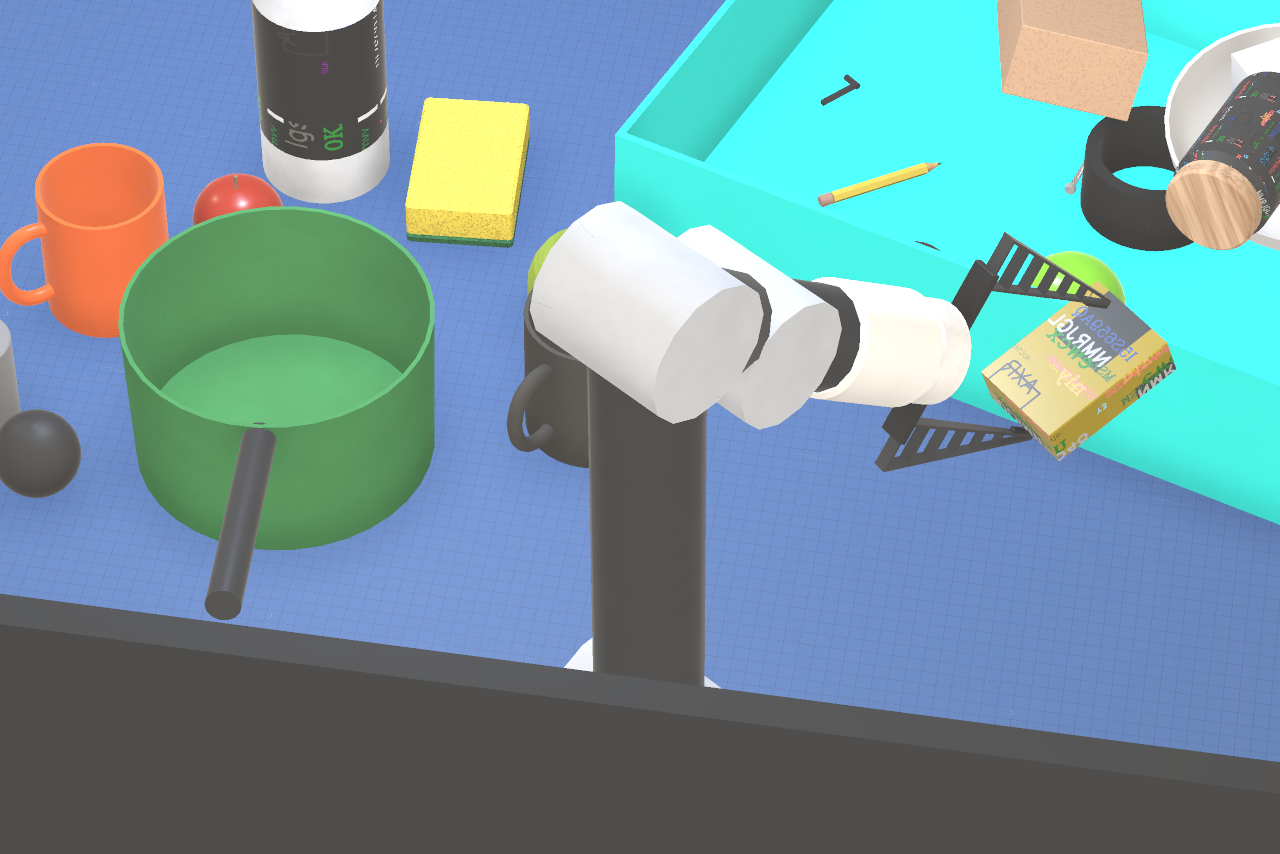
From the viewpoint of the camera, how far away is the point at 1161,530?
2.84 metres

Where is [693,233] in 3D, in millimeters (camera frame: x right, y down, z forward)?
(30, -107, 2462)

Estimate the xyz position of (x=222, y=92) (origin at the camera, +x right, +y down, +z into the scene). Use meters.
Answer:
(-0.294, -0.235, 3.129)

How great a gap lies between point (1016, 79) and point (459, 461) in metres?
0.47

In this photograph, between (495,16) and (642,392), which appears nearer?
(642,392)

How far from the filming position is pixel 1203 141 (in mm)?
2882

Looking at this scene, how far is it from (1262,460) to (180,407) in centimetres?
68.3

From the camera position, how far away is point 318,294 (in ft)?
9.61

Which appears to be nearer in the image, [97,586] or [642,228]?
[642,228]

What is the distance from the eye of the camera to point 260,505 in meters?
2.69

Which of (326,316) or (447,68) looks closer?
(326,316)

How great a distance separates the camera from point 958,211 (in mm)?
3046

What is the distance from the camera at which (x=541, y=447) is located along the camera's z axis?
288.7 centimetres

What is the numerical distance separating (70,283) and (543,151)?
361 mm

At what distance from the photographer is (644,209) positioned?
295.6 cm

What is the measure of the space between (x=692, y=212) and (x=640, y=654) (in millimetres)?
582

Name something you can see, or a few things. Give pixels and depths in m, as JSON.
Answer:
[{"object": "pencil", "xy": [876, 183], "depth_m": 3.054}, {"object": "mug", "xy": [91, 233], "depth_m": 2.889}]

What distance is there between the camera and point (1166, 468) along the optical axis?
286.7 centimetres
